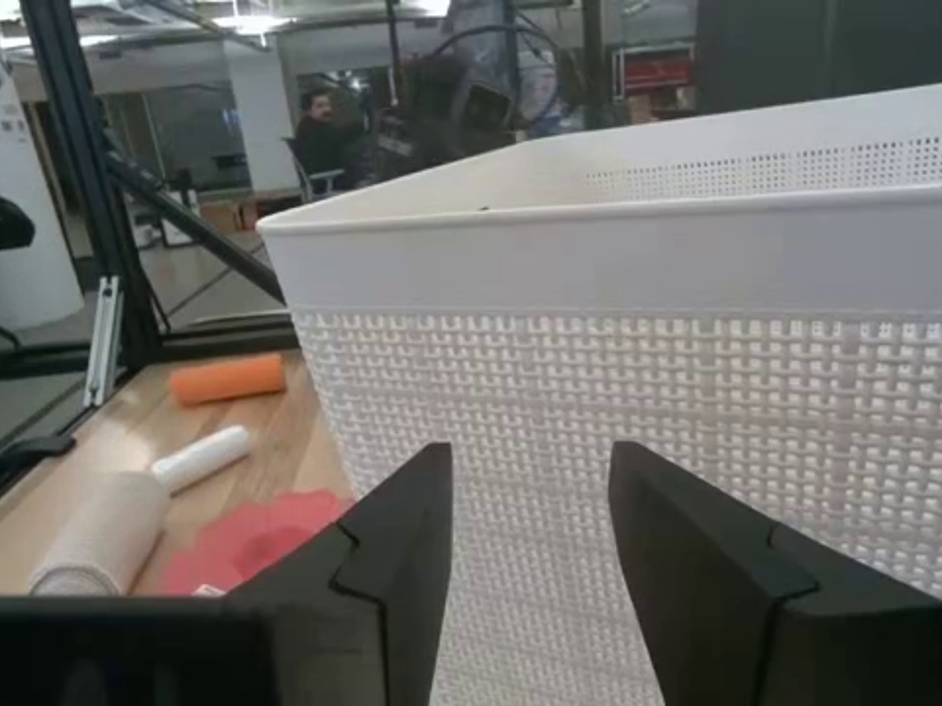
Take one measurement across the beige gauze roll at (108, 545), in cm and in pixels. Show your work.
Actual size ≈ 5.3 cm
Edge pixels: (70, 520), (141, 567)
Size in the image = √((141 - 70)² + (567 - 520)²) = 85 px
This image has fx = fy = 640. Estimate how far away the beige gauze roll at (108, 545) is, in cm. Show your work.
Distance from the camera = focal length · actual size / size in the image = 640 · 5.3 / 85 = 39.9 cm
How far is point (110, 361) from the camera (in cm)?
69.0
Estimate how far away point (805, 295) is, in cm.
12.5
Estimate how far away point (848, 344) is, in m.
0.126
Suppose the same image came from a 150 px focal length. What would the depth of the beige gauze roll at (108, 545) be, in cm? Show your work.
Distance from the camera = focal length · actual size / size in the image = 150 · 5.3 / 85 = 9.4 cm
